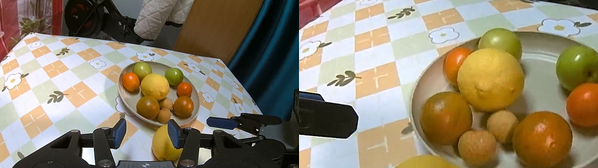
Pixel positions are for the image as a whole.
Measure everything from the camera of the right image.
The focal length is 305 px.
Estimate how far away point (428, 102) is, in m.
0.252
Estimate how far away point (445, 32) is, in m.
0.416
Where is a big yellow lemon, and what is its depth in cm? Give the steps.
Location: (491, 80)
Edges: (467, 55), (514, 103)
Apparent size = √((514 - 467)² + (103 - 55)²) = 67 px
Actual size ≈ 5.7 cm
Depth = focal length × actual size / apparent size = 305 × 5.7 / 67 = 25.9 cm
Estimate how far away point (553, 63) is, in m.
0.324
